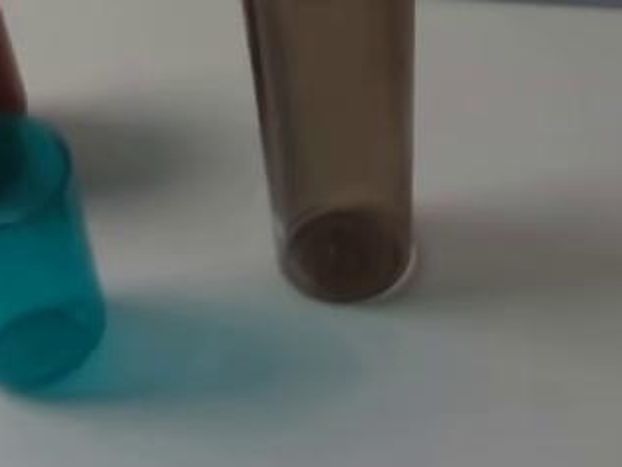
Quick one: depth of the point at (207, 126) in centimeters?
Estimated at 62.3 centimeters.
Given 30 centimeters, is the point at (398, 82) nearer the camera than that? (yes/no)
No.
From the camera's point of view, which is nearer: the point at (326, 211) or the point at (70, 120)?
It looks like the point at (326, 211) is nearer.
What's the depth to the point at (571, 372) in centimeters?
Estimated at 49.5 centimeters.
